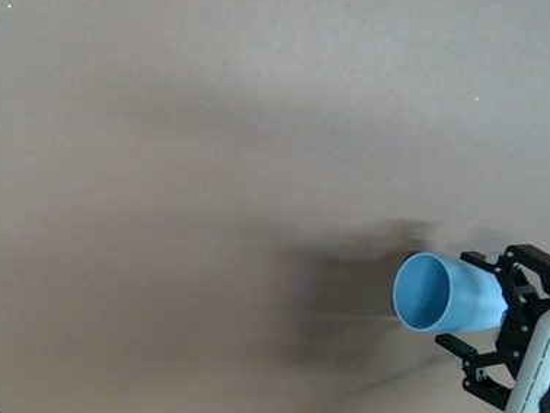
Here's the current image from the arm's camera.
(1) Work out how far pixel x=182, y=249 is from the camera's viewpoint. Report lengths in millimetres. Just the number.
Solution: 506
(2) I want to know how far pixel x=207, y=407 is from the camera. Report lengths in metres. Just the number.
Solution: 0.566
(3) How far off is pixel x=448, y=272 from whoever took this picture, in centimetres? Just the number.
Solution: 53.3
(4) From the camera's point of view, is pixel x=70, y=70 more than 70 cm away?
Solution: no
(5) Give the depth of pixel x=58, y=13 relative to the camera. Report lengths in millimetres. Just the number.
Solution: 413
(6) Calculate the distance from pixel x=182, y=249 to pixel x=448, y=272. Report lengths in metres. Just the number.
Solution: 0.243
